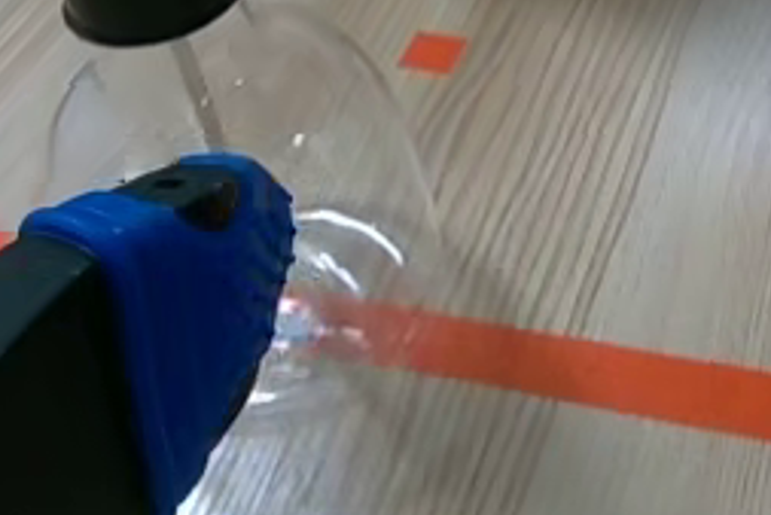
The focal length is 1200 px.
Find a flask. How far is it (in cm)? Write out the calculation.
Position in the image: (193, 65)
Endpoints: (48, 179), (323, 22)
Span in the image = sqrt((323 - 48)^2 + (179 - 22)^2) = 317 px
True span: about 7.3 cm
Depth = focal length * true span / span in the image = 1200 * 7.3 / 317 = 27.6 cm
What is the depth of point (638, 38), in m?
0.405
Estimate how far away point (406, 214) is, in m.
0.338
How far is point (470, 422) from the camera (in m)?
0.307
